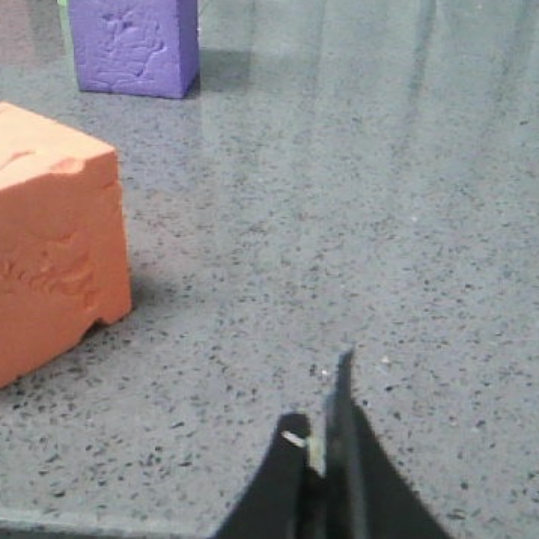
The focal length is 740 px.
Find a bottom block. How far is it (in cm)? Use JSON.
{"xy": [136, 32], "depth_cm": 39.9}
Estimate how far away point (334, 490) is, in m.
0.093
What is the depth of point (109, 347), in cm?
23.0
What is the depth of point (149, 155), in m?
0.353
